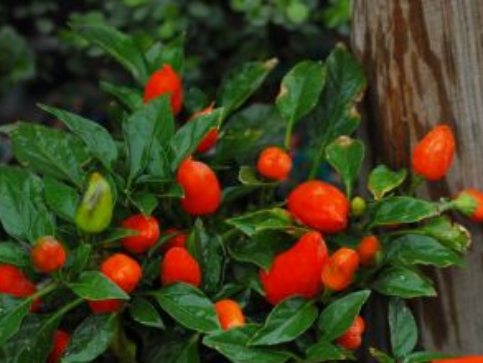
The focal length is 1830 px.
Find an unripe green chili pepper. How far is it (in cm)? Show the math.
Location: (96, 205)
Edges: (89, 233), (101, 175)
Span in the image = √((101 − 89)² + (233 − 175)²) = 59 px
Real span ≈ 2.7 cm
Distance from the camera = focal length × real span ÷ span in the image = 1830 × 2.7 ÷ 59 = 83.7 cm
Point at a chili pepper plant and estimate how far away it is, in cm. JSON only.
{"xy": [225, 264], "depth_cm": 89.5}
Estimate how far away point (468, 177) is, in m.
0.943
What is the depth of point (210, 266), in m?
0.890
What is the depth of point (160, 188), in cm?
88.0
